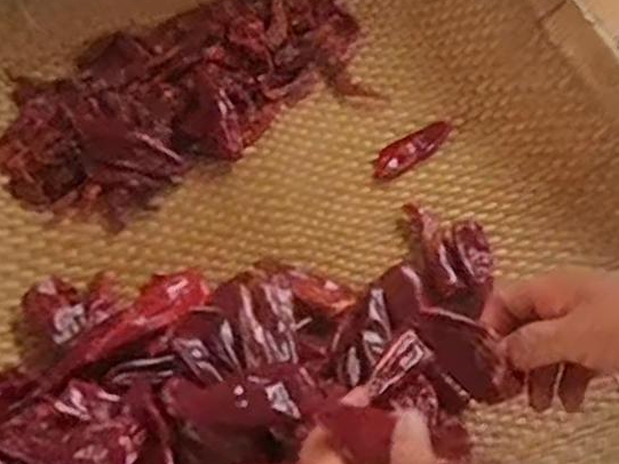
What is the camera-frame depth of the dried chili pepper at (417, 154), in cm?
66.8
